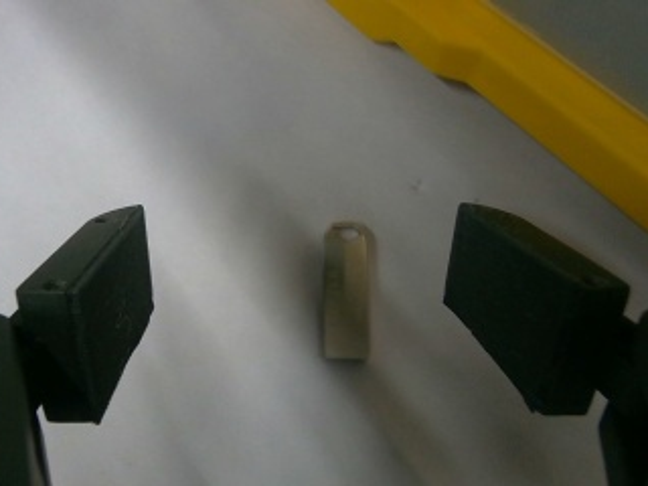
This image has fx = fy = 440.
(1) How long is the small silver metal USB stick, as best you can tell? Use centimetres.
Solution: Looks like 3.9 cm.
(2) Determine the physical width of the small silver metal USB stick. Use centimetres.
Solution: 1.3 cm wide.
